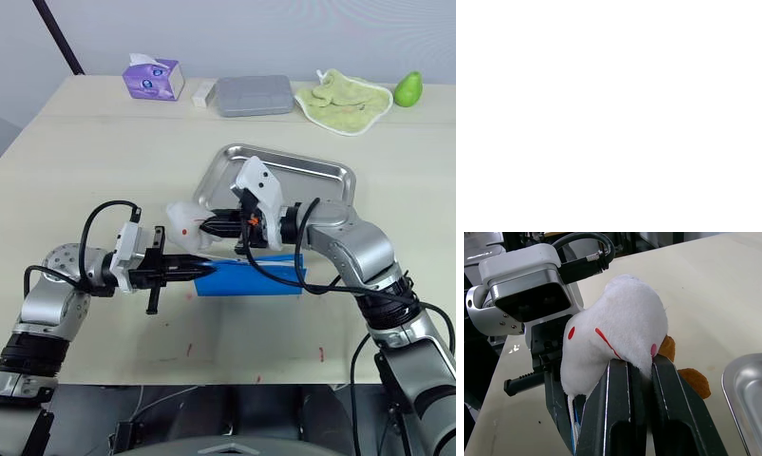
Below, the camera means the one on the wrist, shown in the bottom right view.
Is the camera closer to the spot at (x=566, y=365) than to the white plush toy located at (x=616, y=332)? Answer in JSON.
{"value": false}
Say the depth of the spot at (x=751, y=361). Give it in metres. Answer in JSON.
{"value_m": 0.215}
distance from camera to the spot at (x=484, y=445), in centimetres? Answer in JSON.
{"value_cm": 21.8}
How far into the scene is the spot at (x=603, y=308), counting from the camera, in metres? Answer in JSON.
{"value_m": 0.091}
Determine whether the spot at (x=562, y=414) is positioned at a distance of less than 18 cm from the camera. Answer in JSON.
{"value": true}
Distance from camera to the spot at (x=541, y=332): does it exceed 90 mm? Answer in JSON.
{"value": true}
